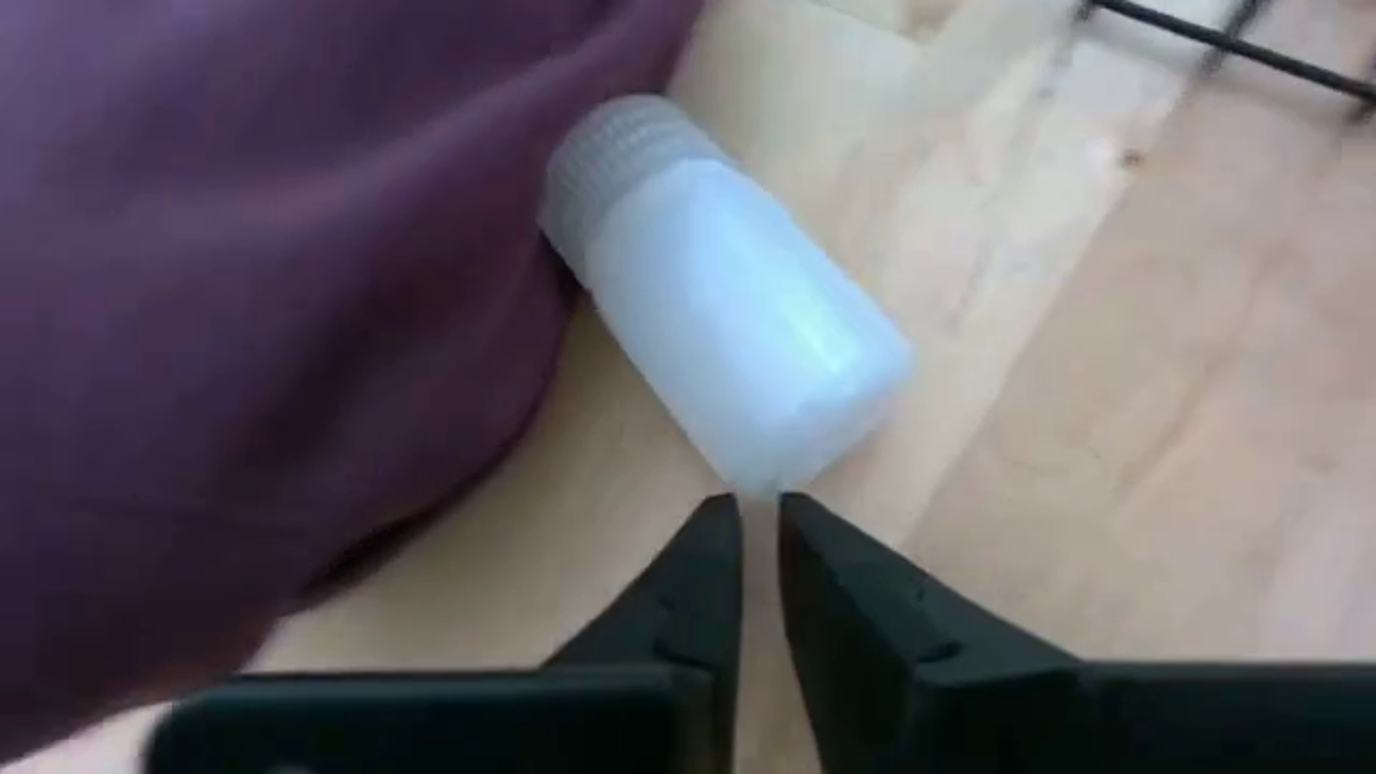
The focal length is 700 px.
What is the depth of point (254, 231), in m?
0.074
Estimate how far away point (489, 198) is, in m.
0.091
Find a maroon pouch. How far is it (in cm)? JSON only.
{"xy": [261, 282], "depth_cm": 7.3}
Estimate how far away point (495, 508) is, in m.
0.124
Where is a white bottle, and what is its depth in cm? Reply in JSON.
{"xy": [721, 323], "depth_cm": 10.6}
